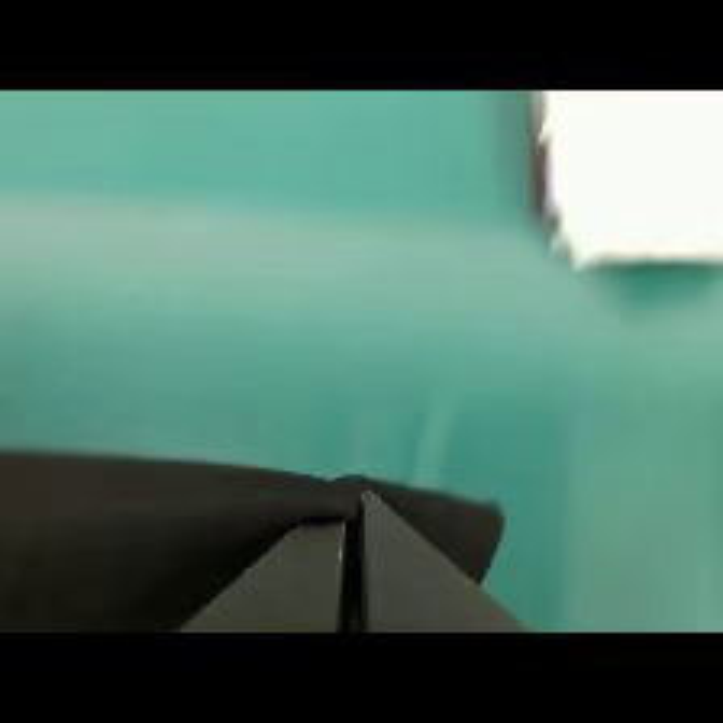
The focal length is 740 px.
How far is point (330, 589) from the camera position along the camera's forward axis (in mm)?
118
